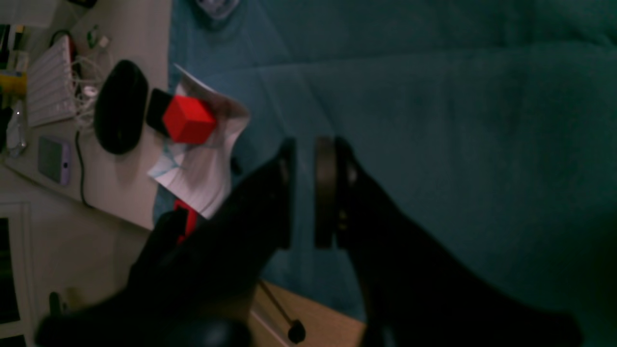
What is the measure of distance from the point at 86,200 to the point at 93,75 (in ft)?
0.64

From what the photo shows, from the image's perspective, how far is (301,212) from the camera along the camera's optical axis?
7.62 inches

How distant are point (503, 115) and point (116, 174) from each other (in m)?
0.43

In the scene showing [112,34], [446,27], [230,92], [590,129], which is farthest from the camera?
[112,34]

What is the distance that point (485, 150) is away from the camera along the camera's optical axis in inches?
5.39

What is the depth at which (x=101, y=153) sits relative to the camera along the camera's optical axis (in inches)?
15.02

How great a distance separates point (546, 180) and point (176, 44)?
1.093 ft

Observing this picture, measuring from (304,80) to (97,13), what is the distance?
0.41 metres

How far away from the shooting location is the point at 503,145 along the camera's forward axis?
13.3cm

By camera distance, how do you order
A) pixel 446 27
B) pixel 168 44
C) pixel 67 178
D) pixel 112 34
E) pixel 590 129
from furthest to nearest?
pixel 67 178, pixel 112 34, pixel 168 44, pixel 446 27, pixel 590 129

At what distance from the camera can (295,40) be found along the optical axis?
19.9 cm

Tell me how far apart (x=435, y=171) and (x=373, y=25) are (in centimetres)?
10.1

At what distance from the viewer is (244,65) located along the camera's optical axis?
0.745 ft

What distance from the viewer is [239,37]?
23.0cm

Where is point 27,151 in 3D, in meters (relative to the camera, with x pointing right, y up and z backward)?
(-0.680, 0.059, -0.609)

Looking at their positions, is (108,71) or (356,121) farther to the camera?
(108,71)

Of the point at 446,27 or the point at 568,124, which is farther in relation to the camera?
the point at 446,27

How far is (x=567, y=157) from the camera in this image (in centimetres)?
12.0

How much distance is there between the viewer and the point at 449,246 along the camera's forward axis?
5.74 inches

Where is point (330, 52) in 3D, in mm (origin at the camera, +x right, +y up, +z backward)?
(12, 87, -184)

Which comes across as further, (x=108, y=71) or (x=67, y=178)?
(x=67, y=178)

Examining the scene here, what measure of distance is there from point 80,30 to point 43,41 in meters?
0.23

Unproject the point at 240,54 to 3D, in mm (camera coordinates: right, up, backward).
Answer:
(-64, 107, -230)
